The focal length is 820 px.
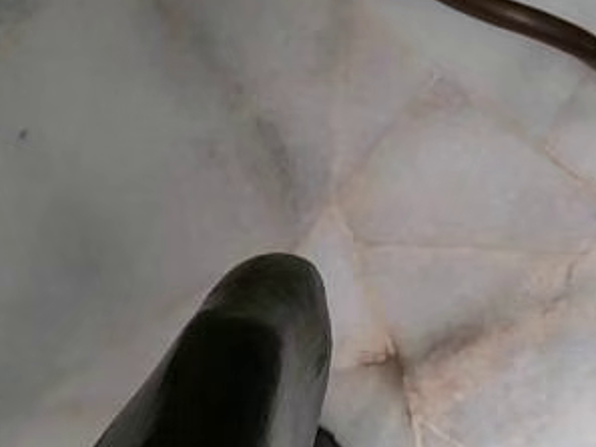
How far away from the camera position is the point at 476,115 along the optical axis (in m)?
0.678

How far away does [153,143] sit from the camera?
690mm

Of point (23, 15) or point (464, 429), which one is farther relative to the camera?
point (23, 15)

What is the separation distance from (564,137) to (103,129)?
15.22 inches

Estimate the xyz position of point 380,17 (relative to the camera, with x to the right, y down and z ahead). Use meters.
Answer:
(0.071, -0.177, 0.698)

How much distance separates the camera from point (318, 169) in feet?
2.223

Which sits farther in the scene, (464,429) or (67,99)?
(67,99)

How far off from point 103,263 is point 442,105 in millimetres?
310

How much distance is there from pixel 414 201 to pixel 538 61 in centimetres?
16.3

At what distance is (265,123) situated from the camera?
687mm

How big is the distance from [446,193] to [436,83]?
0.313ft

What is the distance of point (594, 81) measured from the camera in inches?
26.68

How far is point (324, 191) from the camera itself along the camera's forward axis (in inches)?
26.54

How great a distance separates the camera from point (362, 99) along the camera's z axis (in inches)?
27.01

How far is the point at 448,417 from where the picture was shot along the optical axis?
0.637 meters

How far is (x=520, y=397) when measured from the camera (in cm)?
63.6

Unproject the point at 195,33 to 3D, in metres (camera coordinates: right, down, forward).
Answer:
(-0.086, -0.162, 0.704)

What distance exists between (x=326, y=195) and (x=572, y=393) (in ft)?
0.840

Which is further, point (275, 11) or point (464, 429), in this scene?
point (275, 11)

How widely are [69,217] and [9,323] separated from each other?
9.8 cm

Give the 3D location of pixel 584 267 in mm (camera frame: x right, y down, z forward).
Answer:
(235, 36, 651)
